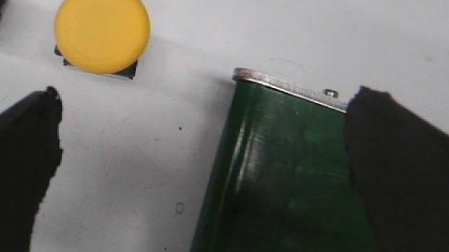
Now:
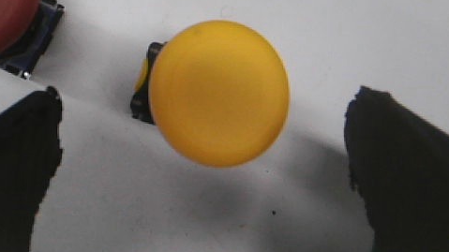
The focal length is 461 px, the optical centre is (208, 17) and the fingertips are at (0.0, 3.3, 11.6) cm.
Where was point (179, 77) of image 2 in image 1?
[72, 19]
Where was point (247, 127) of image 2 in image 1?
[119, 46]
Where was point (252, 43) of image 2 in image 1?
out of view
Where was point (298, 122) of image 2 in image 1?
[195, 63]
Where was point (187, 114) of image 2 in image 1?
[79, 41]
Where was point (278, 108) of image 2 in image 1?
[141, 33]
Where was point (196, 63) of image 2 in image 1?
[83, 9]
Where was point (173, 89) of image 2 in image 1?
[68, 27]
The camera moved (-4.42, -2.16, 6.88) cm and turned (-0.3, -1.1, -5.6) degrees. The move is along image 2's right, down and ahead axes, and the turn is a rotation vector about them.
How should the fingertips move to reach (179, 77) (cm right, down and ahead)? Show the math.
Same point in image 1: (72, 19)
Lens distortion: small
Without the rotation = (72, 19) rotated by (0.3, 1.1, 5.6) degrees = (82, 4)
Disparity in x = 82 - 179 = -97 px
Pixels from centre = 82 - 208 = -126 px
Depth = (focal length · move right - pixels from centre · move ahead) / disparity = (461 · (-4.42) - (-126) · 6.88) / (-97) = (-2037.62 - (-866.88)) / (-97) = -1170.74 / (-97) = 12.1 cm
Right of the camera = (x - centre x) · depth / focal length = (179 - 208) · 12.1 / 461 = -0.8 cm
Down from the camera = (y - centre y) · depth / focal length = (77 - 17) · 12.1 / 461 = 1.6 cm
From the fingertips = (right, down, depth) - fingertips = (-0.8, 1.6, 12.1) - (0.0, 3.3, 11.6) = (-0.8, -1.7, 0.5) cm
Between the fingers? maybe
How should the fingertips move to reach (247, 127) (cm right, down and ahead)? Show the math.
Same point in image 1: (119, 46)
Lens distortion: small
Without the rotation = (119, 46) rotated by (0.3, 1.1, 5.6) degrees = (126, 35)
Disparity in x = 126 - 247 = -121 px
Pixels from centre = 126 - 208 = -82 px
Depth = (focal length · move right - pixels from centre · move ahead) / disparity = (461 · (-4.42) - (-82) · 6.88) / (-121) = (-2037.62 - (-564.16)) / (-121) = -1473.46 / (-121) = 12.2 cm
Right of the camera = (x - centre x) · depth / focal length = (247 - 208) · 12.2 / 461 = 1.0 cm
Down from the camera = (y - centre y) · depth / focal length = (127 - 17) · 12.2 / 461 = 2.9 cm
From the fingertips = (right, down, depth) - fingertips = (1.0, 2.9, 12.2) - (0.0, 3.3, 11.6) = (1.0, -0.4, 0.6) cm
Between the fingers? maybe
